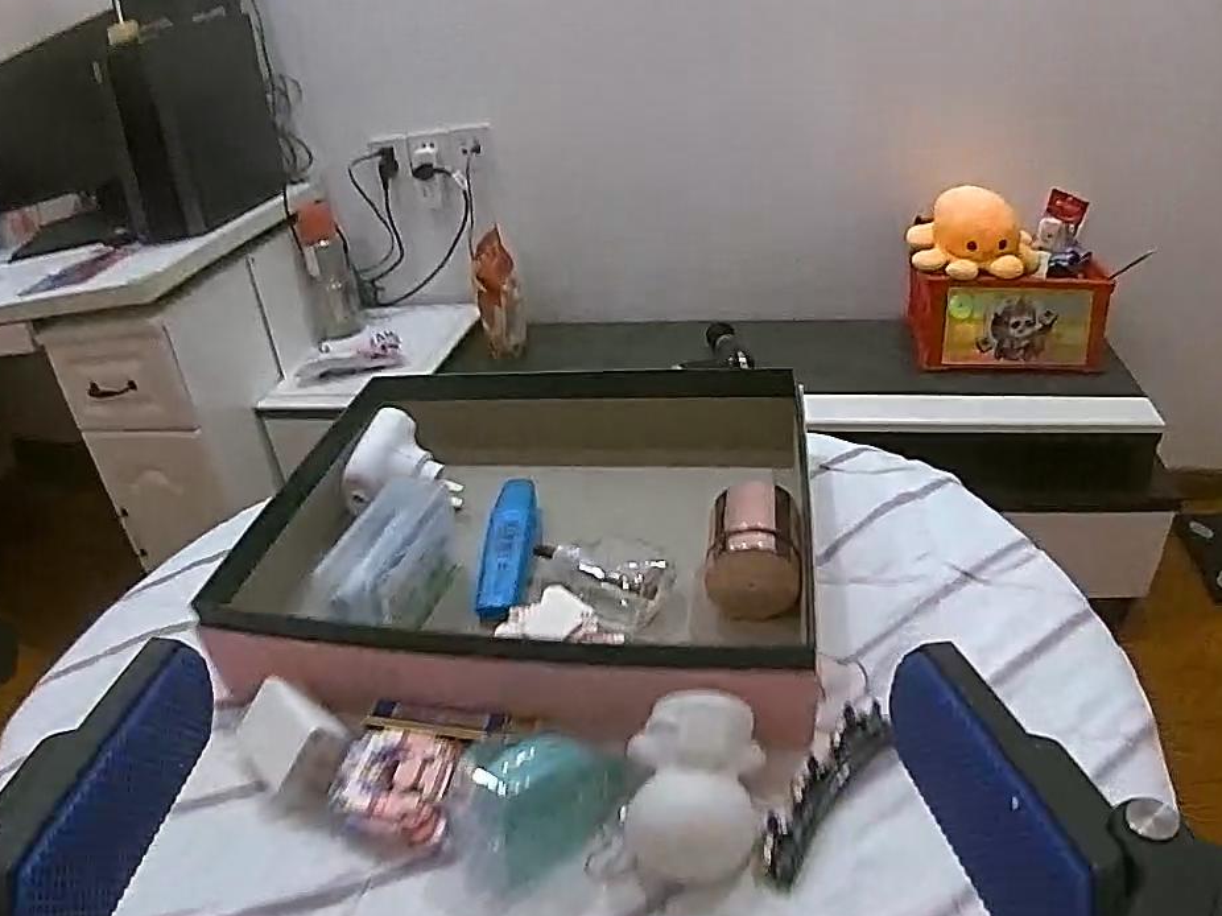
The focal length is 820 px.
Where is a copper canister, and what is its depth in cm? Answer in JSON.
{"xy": [755, 536], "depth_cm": 35.8}
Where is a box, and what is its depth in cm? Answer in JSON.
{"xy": [623, 452], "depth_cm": 52.2}
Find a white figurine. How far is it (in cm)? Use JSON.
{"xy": [689, 828], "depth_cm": 25.2}
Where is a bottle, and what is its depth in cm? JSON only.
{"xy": [330, 280], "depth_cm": 149.5}
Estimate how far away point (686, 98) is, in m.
1.29
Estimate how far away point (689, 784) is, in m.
0.26
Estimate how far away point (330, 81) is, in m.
1.43
